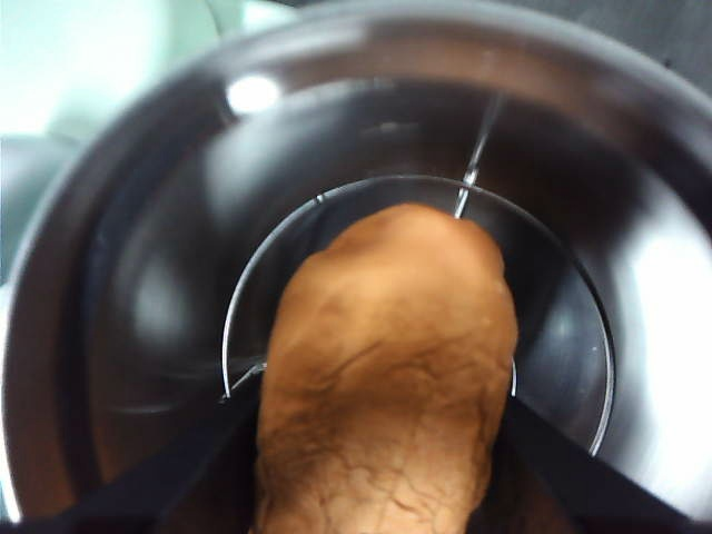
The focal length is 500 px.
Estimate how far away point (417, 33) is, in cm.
10.1
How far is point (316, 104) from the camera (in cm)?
11.1
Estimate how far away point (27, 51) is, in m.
0.244
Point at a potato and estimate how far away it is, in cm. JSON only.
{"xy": [391, 379], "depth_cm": 8.6}
